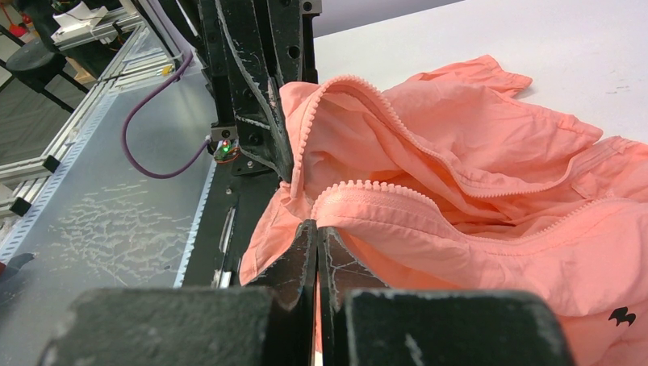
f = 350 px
Query: What distance separates the surface at (x=159, y=94) from the camera? Answer in a sentence.
Result: It's 78.9 cm away.
Query: Is the camera more than 10 cm away from the surface at (x=516, y=255)? Answer yes or no.
Result: yes
Query: which one is more distant the surface at (x=607, y=339) or the surface at (x=520, y=147)
Answer in a sentence.
Result: The surface at (x=520, y=147) is more distant.
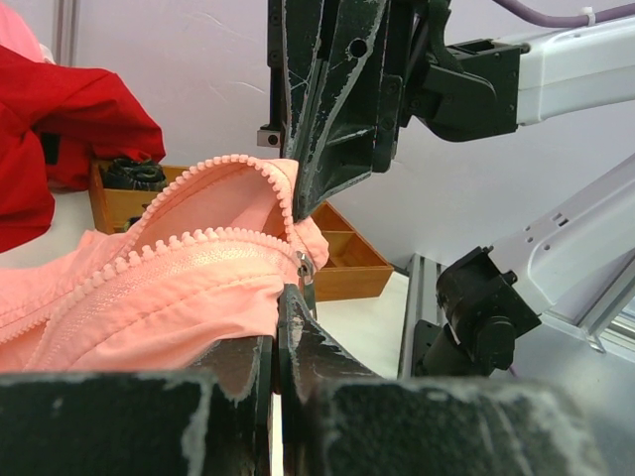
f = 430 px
Query: What distance separates the surface at (x=510, y=242) from the camera? Answer in a sentence.
Result: It's 41.5 cm away.
Query: Is the camera more than 4.8 cm away from the surface at (x=154, y=323)? Answer yes or no.
Result: yes
Query: which one is more distant the surface at (x=157, y=424) or the surface at (x=123, y=213)
Answer in a sentence.
Result: The surface at (x=123, y=213) is more distant.
